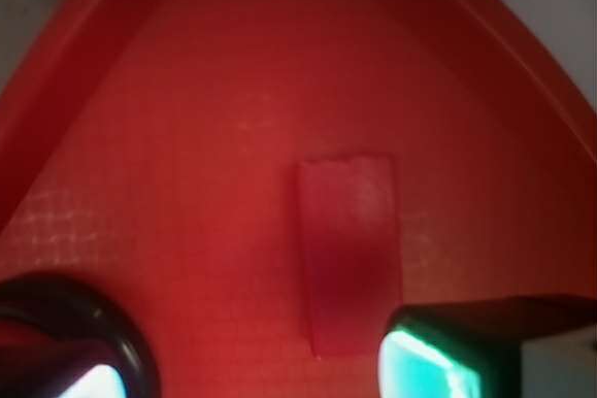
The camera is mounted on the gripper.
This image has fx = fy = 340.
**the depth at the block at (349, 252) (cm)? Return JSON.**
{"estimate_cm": 10.2}

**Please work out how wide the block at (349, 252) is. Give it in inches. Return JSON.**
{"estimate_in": 1.1}

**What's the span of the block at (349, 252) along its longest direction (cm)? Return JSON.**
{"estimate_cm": 6.0}

